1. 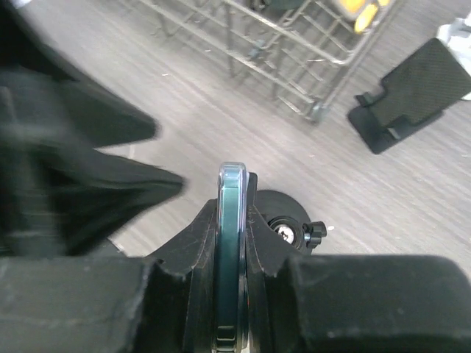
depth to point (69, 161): 0.105 metres
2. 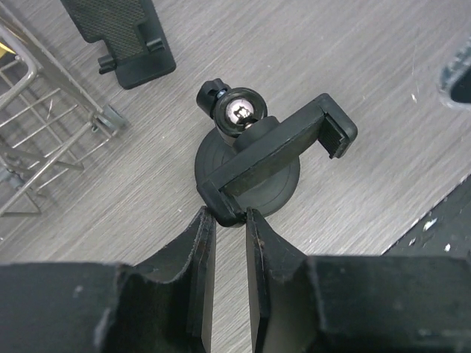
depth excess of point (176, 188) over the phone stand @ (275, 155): 0.193 metres
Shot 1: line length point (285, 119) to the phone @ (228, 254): 0.314 metres
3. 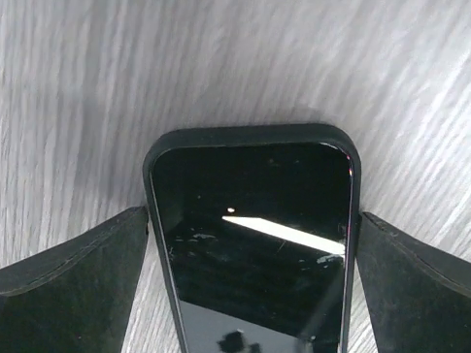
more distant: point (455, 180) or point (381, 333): Point (455, 180)
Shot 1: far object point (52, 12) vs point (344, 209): Point (52, 12)
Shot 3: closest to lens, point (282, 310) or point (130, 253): Point (130, 253)
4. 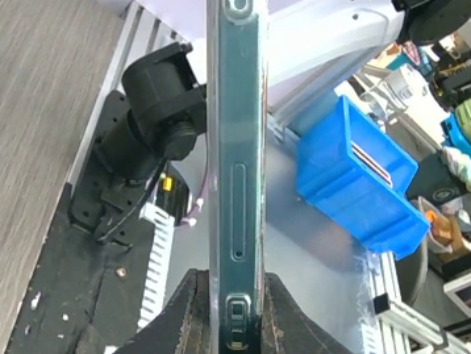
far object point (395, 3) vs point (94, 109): Point (94, 109)
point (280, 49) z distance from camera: 0.465 metres
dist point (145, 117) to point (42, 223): 0.132 metres
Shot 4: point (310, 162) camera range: 0.819 metres
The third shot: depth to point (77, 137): 0.147 metres
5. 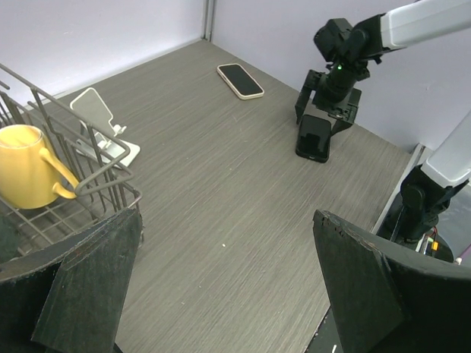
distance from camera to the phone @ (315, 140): 0.696 metres
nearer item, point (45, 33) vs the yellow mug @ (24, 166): The yellow mug @ (24, 166)
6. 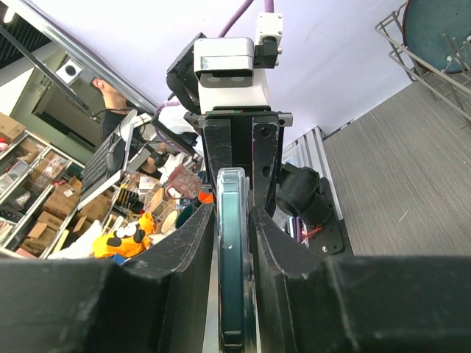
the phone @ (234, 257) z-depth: 0.107 metres
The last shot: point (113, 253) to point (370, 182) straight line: 2.674 metres
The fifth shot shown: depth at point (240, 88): 0.788 metres
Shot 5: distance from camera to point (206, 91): 0.774 metres
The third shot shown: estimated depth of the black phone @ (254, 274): 0.151 metres
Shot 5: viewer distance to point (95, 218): 0.479 metres
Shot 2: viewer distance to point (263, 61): 0.336 metres
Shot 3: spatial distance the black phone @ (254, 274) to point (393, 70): 0.092 metres
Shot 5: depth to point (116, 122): 0.644 metres
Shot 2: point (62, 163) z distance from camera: 0.250 metres
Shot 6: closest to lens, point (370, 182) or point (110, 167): Point (370, 182)
